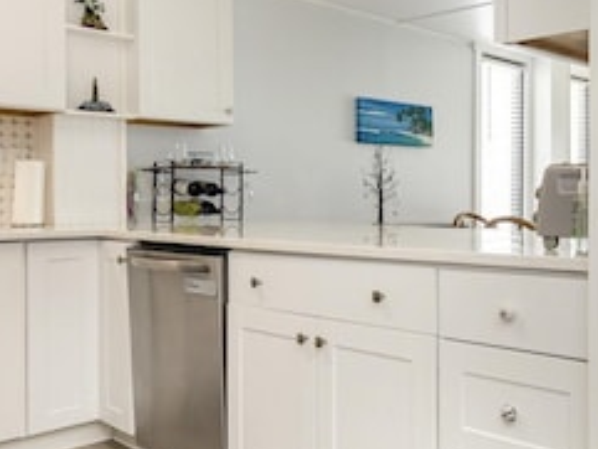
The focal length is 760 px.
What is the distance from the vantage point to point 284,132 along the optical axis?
15.5 ft

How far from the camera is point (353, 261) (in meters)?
2.16

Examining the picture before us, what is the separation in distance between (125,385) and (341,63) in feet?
8.60

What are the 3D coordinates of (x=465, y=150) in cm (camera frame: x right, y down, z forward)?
(132, -58, 585)

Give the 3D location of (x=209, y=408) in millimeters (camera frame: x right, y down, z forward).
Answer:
(-291, 641, 2755)

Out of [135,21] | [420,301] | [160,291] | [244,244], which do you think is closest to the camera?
[420,301]

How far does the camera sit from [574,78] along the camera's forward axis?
6.52 metres

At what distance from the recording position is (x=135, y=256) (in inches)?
123

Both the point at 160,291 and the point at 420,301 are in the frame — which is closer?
the point at 420,301

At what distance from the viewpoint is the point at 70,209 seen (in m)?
3.70

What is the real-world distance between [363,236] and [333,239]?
134 mm

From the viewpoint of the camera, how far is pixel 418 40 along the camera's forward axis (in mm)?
5469

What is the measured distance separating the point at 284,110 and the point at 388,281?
9.21 ft

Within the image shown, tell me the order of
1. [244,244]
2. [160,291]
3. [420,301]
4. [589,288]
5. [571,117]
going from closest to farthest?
[589,288] → [420,301] → [244,244] → [160,291] → [571,117]

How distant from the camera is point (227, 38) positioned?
4.11m

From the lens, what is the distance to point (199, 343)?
2.80 metres

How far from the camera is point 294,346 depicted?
7.82ft

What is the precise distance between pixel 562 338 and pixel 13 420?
2389 mm

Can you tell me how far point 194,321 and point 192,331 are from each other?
4 cm

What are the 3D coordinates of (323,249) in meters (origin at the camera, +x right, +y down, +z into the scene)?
(0.08, 0.07, 2.24)

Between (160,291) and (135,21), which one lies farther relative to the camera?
(135,21)

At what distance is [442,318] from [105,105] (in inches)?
92.5

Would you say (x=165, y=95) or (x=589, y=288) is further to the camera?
(x=165, y=95)
